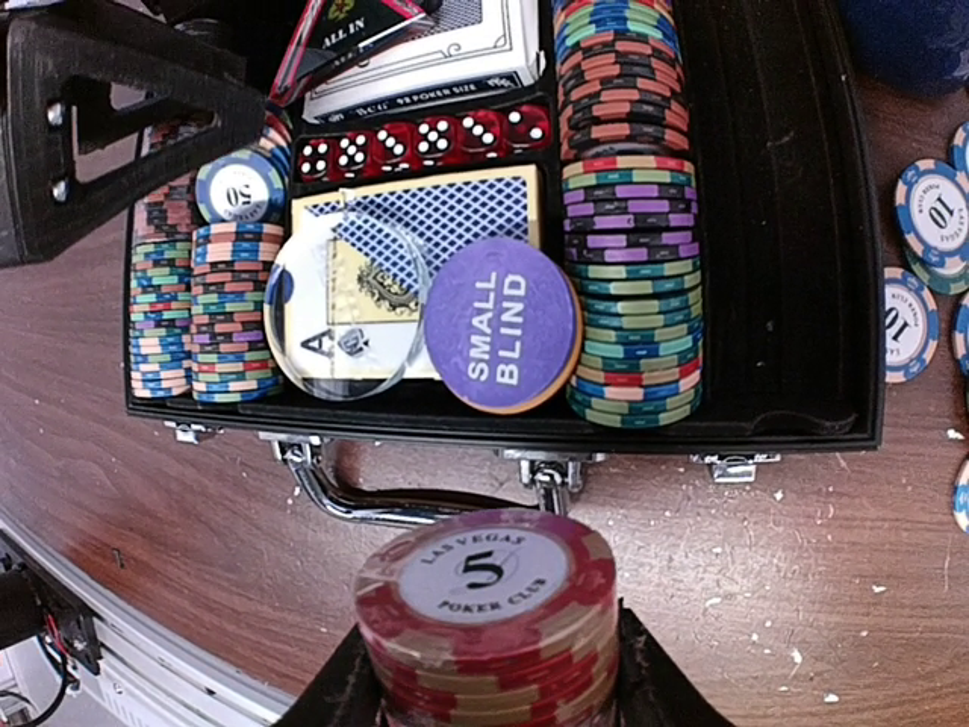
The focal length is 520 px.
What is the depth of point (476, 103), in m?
0.160
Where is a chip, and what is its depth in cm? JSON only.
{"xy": [910, 303], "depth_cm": 13.7}
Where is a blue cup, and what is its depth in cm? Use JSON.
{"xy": [883, 31], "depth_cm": 11.0}
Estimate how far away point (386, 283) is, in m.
0.158
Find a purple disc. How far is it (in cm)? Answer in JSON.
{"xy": [503, 324], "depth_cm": 13.8}
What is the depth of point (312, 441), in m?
0.173
